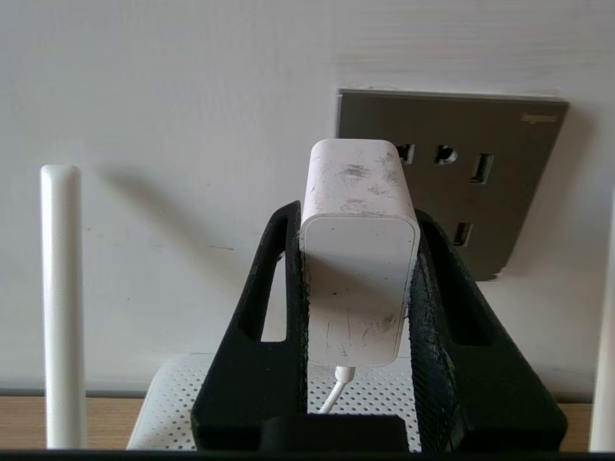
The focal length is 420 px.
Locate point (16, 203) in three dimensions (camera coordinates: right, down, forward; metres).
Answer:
(-0.129, -0.012, 0.187)

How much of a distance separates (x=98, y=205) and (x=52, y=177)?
2.5 centimetres

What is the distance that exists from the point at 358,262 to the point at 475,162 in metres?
0.092

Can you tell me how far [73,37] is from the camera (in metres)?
0.150

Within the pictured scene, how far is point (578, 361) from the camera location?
0.837 ft

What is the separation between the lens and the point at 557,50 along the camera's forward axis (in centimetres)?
15.4

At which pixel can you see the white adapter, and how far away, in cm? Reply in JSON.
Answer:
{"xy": [357, 257], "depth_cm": 10.5}

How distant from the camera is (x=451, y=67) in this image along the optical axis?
0.513ft

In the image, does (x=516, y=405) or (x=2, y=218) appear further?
(x=2, y=218)

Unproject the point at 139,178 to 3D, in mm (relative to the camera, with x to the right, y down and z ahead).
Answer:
(-72, -23, 182)

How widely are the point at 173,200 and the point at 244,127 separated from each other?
1.89 inches

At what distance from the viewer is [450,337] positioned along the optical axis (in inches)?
3.15

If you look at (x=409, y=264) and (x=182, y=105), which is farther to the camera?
(x=182, y=105)

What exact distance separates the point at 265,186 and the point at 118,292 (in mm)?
100

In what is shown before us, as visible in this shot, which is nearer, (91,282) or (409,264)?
(409,264)

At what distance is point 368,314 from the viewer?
0.115 metres

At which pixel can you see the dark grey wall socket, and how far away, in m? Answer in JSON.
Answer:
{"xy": [469, 167], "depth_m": 0.171}

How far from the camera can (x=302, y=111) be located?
6.54 inches

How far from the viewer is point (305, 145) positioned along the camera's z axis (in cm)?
17.4
